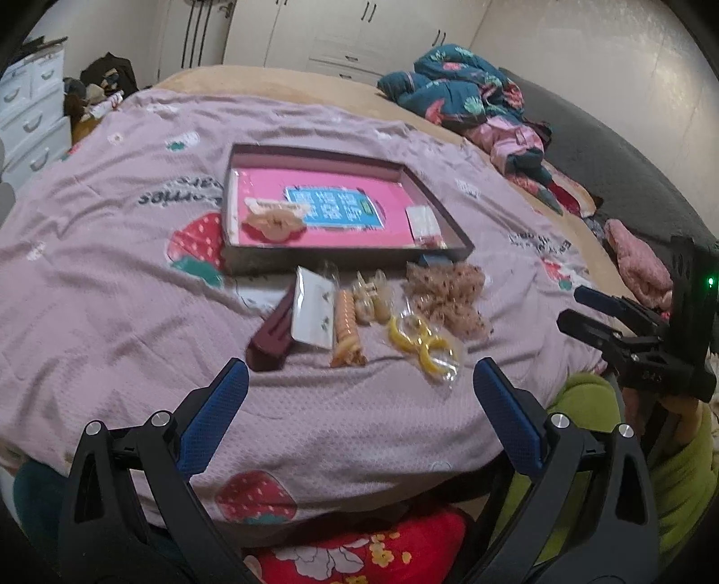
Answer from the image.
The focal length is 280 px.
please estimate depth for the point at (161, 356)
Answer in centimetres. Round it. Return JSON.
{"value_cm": 16}
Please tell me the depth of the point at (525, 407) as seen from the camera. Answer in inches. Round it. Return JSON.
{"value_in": 3}
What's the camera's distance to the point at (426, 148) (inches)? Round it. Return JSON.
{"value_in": 27}
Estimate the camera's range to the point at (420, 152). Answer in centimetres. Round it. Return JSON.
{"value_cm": 63}
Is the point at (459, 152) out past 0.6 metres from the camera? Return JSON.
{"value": true}
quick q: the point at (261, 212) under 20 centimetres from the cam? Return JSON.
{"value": false}
